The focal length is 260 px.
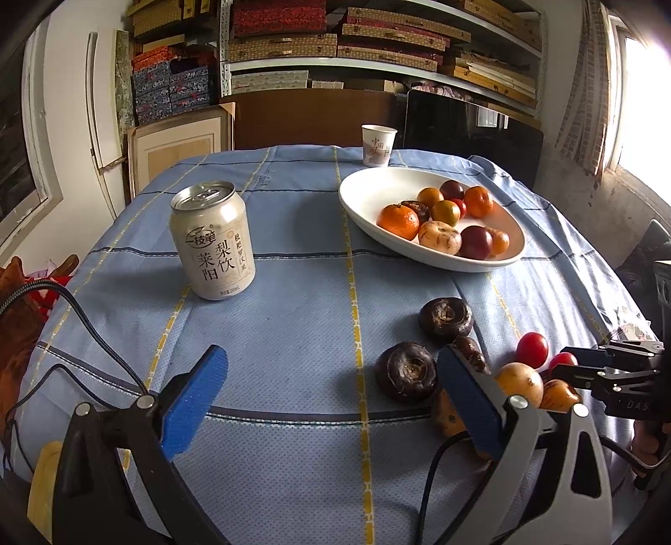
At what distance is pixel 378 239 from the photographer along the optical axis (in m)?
0.25

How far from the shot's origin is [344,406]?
0.15 meters

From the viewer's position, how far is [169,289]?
219 millimetres

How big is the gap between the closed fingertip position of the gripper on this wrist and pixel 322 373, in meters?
0.05

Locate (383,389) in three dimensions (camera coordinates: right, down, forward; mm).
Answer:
(33, 72, 150)

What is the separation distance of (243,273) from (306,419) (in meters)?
0.13

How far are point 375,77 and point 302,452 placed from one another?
5.009 ft

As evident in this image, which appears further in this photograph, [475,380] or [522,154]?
[522,154]

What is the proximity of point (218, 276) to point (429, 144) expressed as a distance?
1.30 meters

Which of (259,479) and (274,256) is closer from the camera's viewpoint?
(259,479)

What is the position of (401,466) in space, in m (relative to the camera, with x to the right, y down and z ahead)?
(0.042, 0.114, 0.120)

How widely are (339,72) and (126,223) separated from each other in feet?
4.28

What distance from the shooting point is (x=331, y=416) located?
14.6 cm

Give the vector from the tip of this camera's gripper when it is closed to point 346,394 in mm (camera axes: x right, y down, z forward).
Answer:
(10, 44, 28)

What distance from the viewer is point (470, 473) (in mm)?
109

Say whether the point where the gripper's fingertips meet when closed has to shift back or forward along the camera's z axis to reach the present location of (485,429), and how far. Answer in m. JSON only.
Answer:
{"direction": "back", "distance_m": 0.069}

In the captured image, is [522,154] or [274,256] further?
[522,154]

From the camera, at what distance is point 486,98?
1.07 metres

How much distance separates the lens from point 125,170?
3.403 ft

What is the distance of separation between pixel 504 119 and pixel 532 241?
125.5 centimetres

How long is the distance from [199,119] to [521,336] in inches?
56.85

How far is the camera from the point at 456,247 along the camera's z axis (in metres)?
0.23

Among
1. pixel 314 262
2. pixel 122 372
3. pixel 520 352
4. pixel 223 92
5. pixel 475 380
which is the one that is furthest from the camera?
pixel 223 92

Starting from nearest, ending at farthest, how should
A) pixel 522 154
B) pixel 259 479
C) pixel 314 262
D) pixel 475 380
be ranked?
1. pixel 475 380
2. pixel 259 479
3. pixel 314 262
4. pixel 522 154

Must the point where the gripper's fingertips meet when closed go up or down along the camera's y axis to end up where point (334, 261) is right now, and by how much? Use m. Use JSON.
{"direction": "up", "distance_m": 0.049}

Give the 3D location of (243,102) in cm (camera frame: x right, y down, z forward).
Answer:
(-44.4, -87.3, 102.5)

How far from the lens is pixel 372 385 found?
164 millimetres
